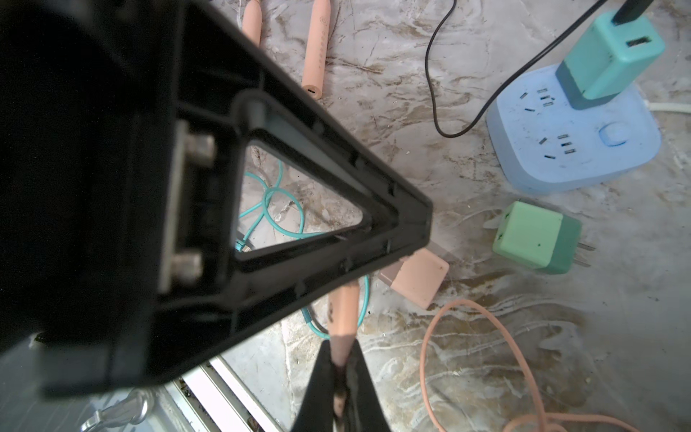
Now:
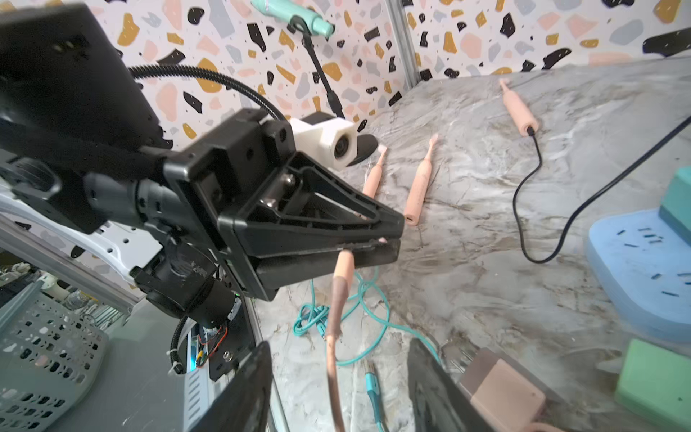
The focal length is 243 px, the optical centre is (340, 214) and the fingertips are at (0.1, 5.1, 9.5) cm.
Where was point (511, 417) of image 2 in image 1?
[425, 290]
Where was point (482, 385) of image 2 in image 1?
[401, 270]
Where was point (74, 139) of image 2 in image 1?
out of view
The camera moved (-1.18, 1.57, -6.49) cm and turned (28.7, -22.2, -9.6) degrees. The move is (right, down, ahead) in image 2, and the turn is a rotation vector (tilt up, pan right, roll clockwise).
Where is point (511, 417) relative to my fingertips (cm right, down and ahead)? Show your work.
Same point in image 1: (425, 290)
Lens distortion: small
Without the rotation = (425, 290) rotated by (-28.7, 22.2, 9.6) degrees = (597, 576)
Parallax in y = 576 − 417 = 159 px
Pixels from centre = 576 − 214 = 362 px
Depth = (focal length × move down − pixels from centre × move ahead) / parallax = (243 × 1.57 − 362 × (-6.49)) / 159 = (381.51 − (-2349.38)) / 159 = 2730.89 / 159 = 17.2 cm
Right of the camera ≈ 12.2 cm
Down from the camera ≈ 13.4 cm
From the fingertips = (right, down, depth) − fingertips = (12.2, 13.4, 17.2) − (0.1, 5.1, 9.5) = (12.1, 8.3, 7.7) cm
If I closed now, would that point be between the fingertips? no
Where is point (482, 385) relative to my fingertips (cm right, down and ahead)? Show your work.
Same point in image 1: (401, 270)
Lens distortion: small
Without the rotation = (401, 270) rotated by (-28.7, 22.2, 9.6) degrees = (537, 500)
Parallax in y = 500 − 385 = 115 px
Pixels from centre = 500 − 214 = 286 px
Depth = (focal length × move down − pixels from centre × move ahead) / parallax = (243 × 1.57 − 286 × (-6.49)) / 115 = (381.51 − (-1856.14)) / 115 = 2237.65 / 115 = 19.5 cm
Right of the camera ≈ 11.4 cm
Down from the camera ≈ 12.8 cm
From the fingertips = (right, down, depth) − fingertips = (11.4, 12.8, 19.5) − (0.1, 5.1, 9.5) = (11.3, 7.7, 10.0) cm
If I closed now, would that point be between the fingertips? no
